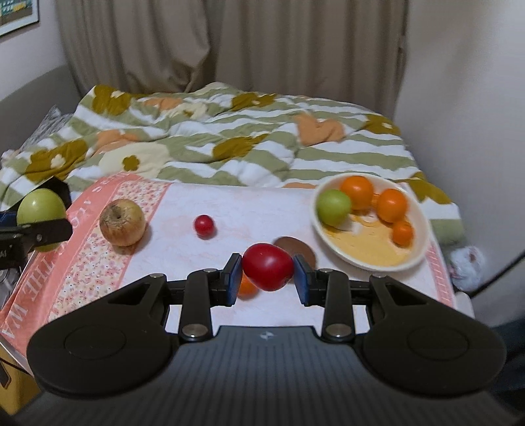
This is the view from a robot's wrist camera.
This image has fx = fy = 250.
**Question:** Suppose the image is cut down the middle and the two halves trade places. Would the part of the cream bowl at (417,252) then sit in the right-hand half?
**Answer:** no

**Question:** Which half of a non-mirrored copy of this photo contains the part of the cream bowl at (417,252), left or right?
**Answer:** right

